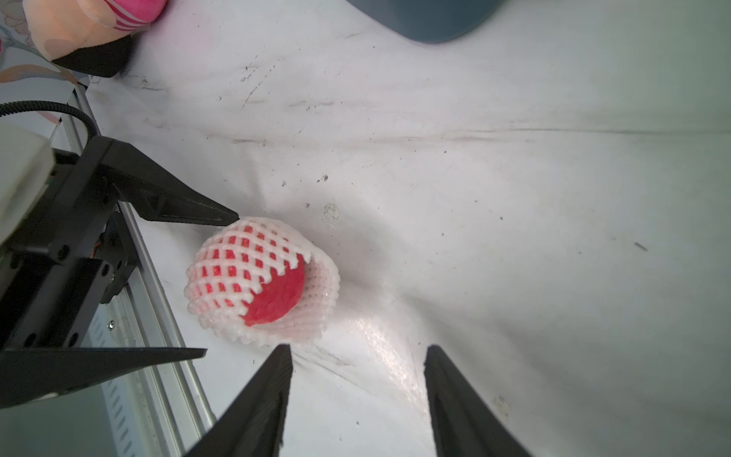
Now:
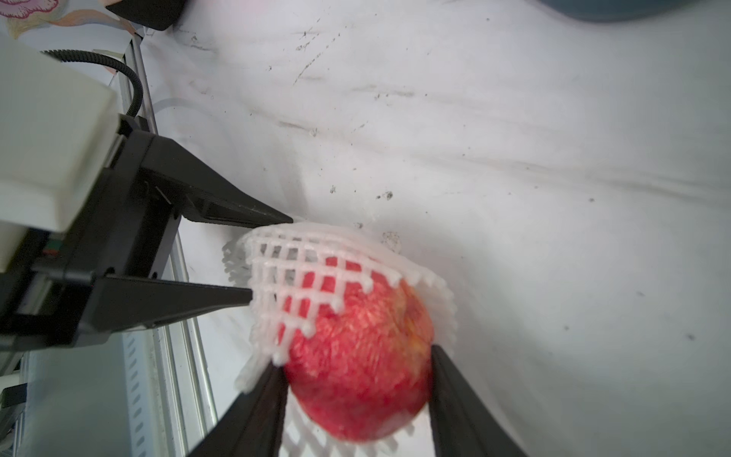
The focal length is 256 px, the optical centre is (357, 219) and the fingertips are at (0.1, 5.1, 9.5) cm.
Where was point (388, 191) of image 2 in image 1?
[325, 175]
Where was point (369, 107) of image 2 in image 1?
[303, 117]
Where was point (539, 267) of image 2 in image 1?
[423, 201]
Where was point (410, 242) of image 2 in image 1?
[344, 207]
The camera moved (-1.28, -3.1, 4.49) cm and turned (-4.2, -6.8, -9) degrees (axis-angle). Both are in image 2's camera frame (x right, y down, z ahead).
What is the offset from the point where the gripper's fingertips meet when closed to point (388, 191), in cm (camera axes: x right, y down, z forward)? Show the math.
Same point in image 1: (325, 175)
Lens distortion: small, but non-square pixels can throw off triangulation
Estimated depth ≈ 14.0 cm
Right of the camera = (x − centre x) × depth / focal length = (388 − 357) × 14.0 / 256 = 1.7 cm
Down from the camera = (y − centre y) × depth / focal length = (191 − 219) × 14.0 / 256 = -1.5 cm
From the fingertips = (right, down, depth) − fingertips = (1.7, -1.5, 14.0) − (0.1, 5.1, 9.5) = (1.6, -6.6, 4.5) cm
Between the fingers? no
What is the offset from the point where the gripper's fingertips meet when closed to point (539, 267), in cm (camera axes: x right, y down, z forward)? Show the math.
Same point in image 1: (423, 201)
Lens distortion: small
With the camera's turn undone = (423, 201) rotated by (4.2, 6.8, 9) degrees = (461, 195)
Parallax in x = 461 − 539 = -78 px
Pixels from centre = 461 − 357 = 104 px
Depth = (focal length × move right − pixels from centre × move ahead) / parallax = (256 × (-1.28) − 104 × 4.49) / (-78) = (-327.68 − 466.96) / (-78) = -794.64 / (-78) = 10.2 cm
Right of the camera = (x − centre x) × depth / focal length = (539 − 357) × 10.2 / 256 = 7.3 cm
Down from the camera = (y − centre y) × depth / focal length = (267 − 219) × 10.2 / 256 = 1.9 cm
From the fingertips = (right, down, depth) − fingertips = (7.3, 1.9, 10.2) − (0.1, 5.1, 9.5) = (7.2, -3.2, 0.7) cm
Between the fingers? no
